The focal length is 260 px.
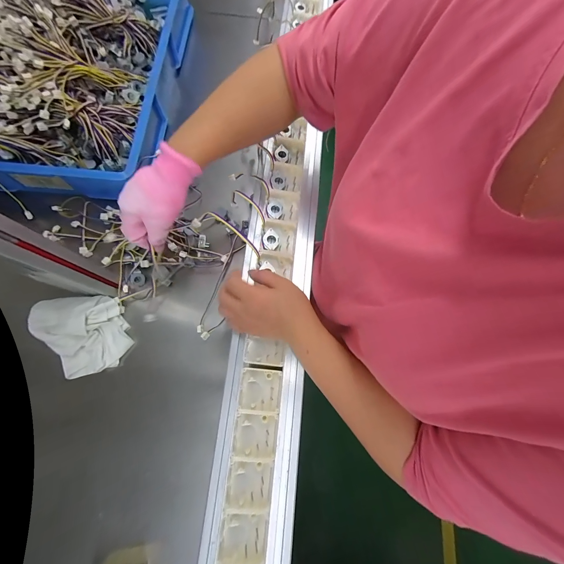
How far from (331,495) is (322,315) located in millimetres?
1686

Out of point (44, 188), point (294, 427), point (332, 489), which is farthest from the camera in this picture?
point (332, 489)

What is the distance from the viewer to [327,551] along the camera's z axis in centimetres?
118.0

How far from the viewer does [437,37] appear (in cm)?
17.3

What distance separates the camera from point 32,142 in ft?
1.57

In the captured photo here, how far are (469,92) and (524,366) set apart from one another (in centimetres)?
17.0

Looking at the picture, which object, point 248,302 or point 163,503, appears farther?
point 163,503

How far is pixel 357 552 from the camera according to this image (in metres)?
1.20

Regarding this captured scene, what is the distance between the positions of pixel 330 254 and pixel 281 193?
145 mm

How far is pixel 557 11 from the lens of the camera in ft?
0.44

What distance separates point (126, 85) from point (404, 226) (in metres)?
0.64

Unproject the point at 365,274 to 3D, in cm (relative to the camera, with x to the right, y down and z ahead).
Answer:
(7.6, -0.7, 23.6)

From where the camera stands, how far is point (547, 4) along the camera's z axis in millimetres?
137

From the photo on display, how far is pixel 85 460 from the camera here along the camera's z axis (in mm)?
535

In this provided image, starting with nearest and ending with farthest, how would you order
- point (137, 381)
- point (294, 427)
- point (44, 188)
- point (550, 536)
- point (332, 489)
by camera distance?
point (550, 536), point (294, 427), point (44, 188), point (137, 381), point (332, 489)

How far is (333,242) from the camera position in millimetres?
300

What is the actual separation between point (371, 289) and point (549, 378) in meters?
0.12

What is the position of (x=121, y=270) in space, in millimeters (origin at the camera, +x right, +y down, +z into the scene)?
(-305, -22, 493)

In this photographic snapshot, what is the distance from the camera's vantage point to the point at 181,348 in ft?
2.51

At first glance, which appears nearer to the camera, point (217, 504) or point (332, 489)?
point (217, 504)

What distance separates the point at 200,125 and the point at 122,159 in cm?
31.7

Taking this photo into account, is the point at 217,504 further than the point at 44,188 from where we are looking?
No

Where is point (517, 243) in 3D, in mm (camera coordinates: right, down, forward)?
(138, -23, 152)
